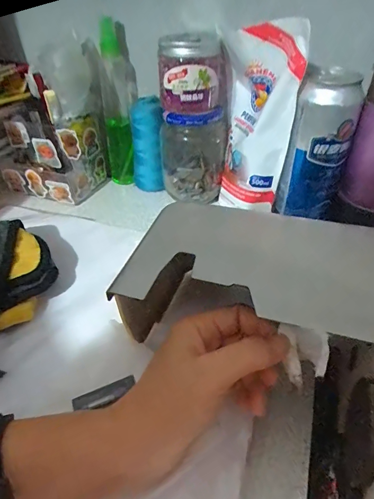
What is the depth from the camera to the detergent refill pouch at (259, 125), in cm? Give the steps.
Edges: (267, 21), (263, 211)
Real span parallel to the image plane ≈ 21.5 cm
Apparent span = √((267 - 263)² + (211 - 21)²) = 190 px
Focal length ≈ 350 px
Depth = focal length · real span / apparent span = 350 · 21.5 / 190 = 39.6 cm
